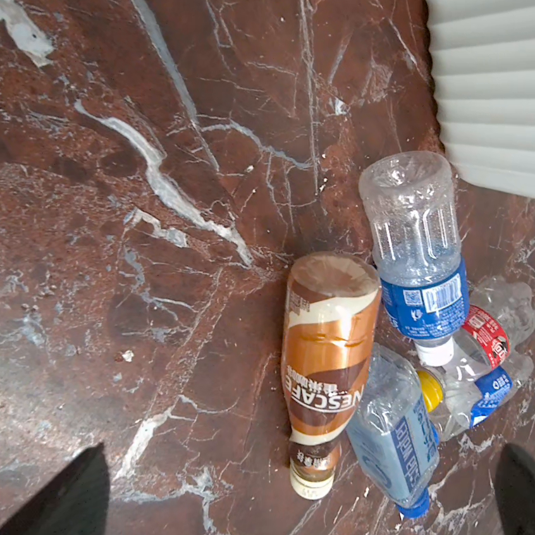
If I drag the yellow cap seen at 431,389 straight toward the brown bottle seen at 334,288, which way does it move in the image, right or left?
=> left
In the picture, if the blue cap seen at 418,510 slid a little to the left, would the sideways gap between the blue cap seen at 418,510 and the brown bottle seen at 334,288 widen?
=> no
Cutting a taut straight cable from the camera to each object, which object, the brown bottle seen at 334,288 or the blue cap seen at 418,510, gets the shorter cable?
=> the brown bottle
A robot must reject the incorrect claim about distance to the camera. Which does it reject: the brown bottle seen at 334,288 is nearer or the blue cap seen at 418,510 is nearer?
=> the blue cap is nearer
